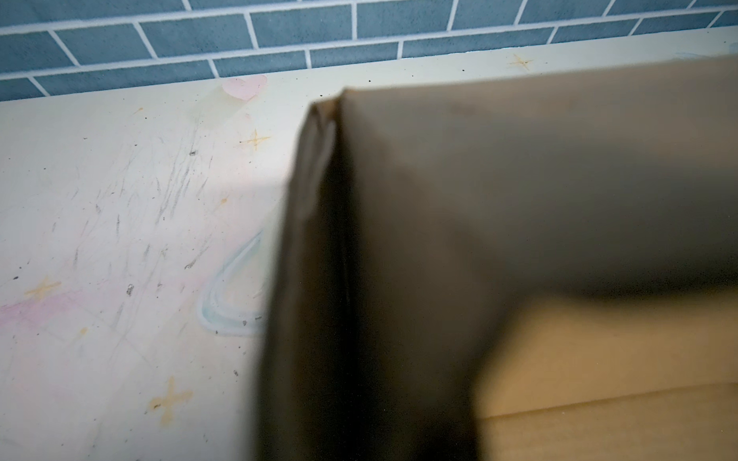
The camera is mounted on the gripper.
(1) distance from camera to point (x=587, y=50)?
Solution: 14.6 inches
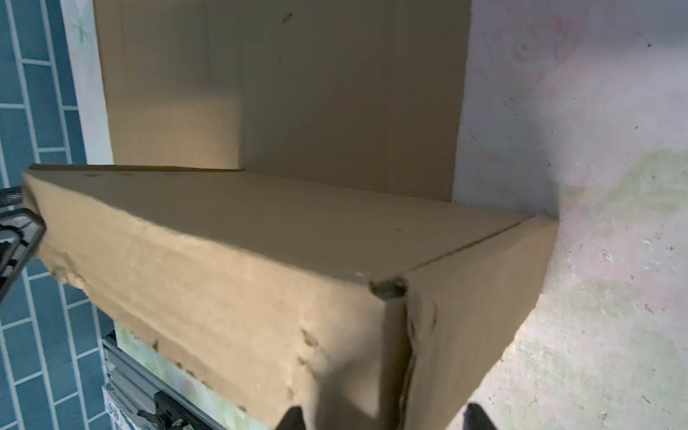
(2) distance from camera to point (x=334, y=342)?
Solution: 3.6 inches
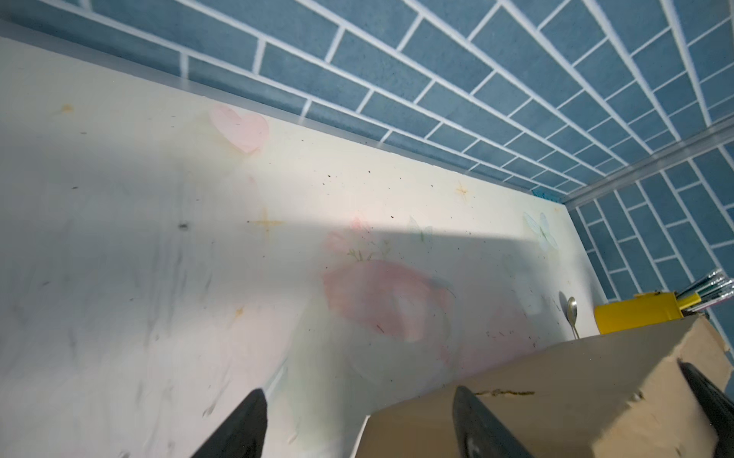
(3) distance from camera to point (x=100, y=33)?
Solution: 8.6 inches
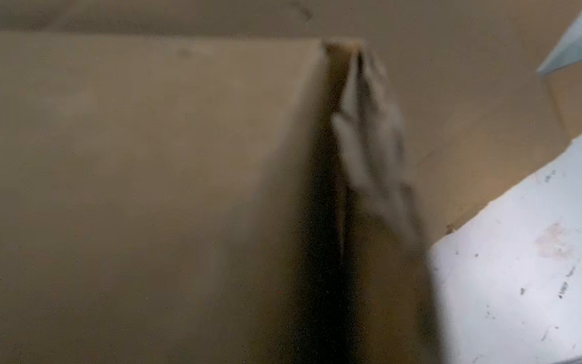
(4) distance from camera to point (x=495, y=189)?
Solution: 8.0 inches
